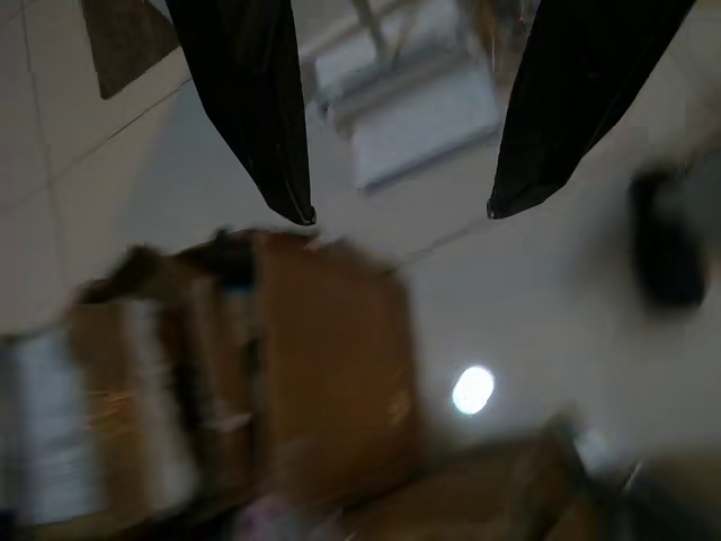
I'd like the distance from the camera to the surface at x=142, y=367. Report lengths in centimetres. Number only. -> 33.8
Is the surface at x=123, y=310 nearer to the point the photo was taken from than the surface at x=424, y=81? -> yes
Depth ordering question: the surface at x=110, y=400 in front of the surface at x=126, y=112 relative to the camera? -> yes
